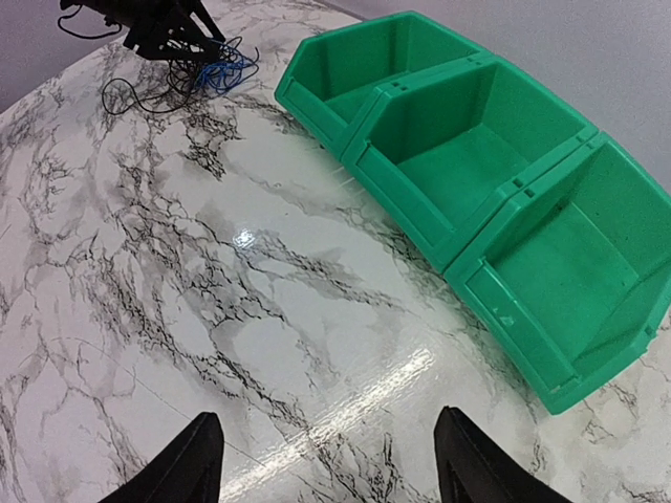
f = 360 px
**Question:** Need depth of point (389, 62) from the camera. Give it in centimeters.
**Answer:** around 37 cm

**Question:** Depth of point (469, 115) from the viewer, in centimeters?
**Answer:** around 31 cm

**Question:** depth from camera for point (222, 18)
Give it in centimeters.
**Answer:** around 54 cm

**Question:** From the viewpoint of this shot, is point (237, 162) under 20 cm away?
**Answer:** no

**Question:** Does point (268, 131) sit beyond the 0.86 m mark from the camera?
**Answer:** no

